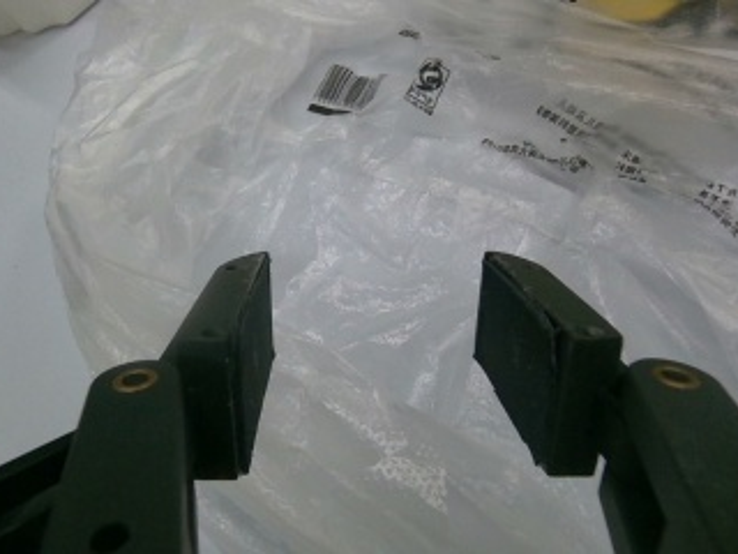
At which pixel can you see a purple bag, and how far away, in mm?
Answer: Not in view
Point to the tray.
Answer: No tray visible
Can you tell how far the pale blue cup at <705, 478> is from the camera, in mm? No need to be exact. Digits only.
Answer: Not found
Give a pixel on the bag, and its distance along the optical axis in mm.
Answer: <377, 208>, 196 millimeters
